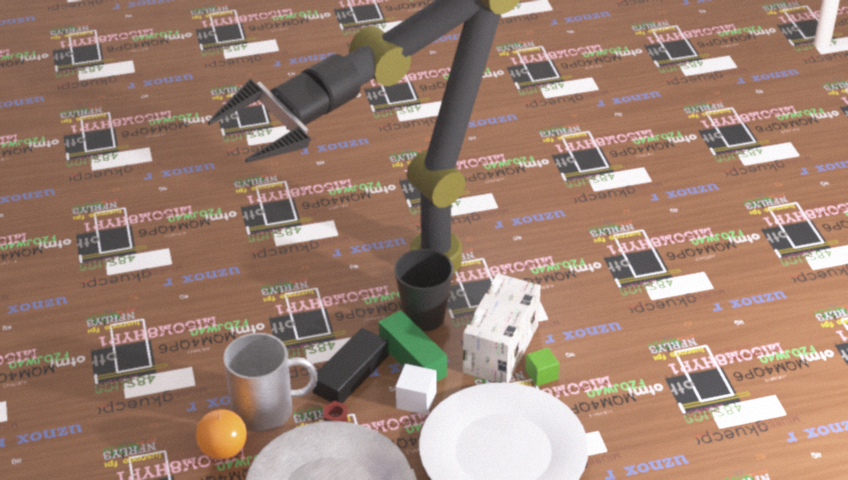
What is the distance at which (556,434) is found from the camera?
200.1 centimetres

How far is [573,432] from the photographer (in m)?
1.997

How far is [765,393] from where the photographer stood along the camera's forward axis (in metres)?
2.064

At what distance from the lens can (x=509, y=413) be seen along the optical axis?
6.673 ft

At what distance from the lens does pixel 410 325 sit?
2.106 meters

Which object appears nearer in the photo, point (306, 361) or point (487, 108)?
point (306, 361)

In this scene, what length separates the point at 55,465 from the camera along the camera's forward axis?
1.977 m

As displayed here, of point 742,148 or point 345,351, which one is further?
point 742,148

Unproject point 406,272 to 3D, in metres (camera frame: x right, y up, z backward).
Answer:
(-0.025, -0.046, -2.152)

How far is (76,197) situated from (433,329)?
0.634 m

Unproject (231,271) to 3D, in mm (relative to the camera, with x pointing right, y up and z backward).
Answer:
(-286, -47, -2252)

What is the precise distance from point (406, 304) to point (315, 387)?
179 mm

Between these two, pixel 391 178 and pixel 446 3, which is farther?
pixel 391 178

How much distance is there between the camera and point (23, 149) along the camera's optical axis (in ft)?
8.114

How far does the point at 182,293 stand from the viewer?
87.31 inches

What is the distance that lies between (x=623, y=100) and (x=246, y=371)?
2.882ft

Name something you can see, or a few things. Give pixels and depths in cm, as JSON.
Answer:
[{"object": "cup", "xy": [424, 286], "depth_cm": 217.9}]

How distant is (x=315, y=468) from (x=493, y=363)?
284 millimetres
